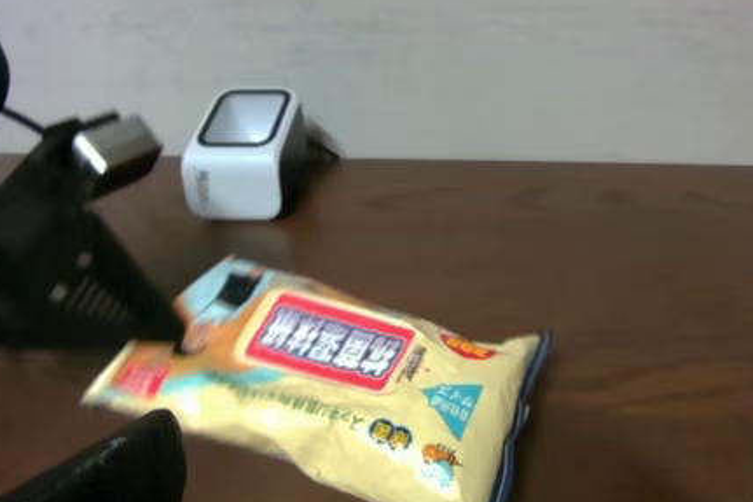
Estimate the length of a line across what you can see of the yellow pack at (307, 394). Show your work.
Real span ~ 20.1 cm
Edges: (125, 348), (513, 447)
Span in the image = sqrt((513 - 125)**2 + (447 - 348)**2) = 400 px
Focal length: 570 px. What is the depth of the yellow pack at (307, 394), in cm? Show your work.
Depth = focal length * real span / span in the image = 570 * 20.1 / 400 = 28.6 cm
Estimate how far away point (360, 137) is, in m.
0.600
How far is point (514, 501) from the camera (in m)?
0.262
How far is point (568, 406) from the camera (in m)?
0.310
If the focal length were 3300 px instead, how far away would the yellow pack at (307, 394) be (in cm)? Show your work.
Depth = focal length * real span / span in the image = 3300 * 20.1 / 400 = 165.8 cm
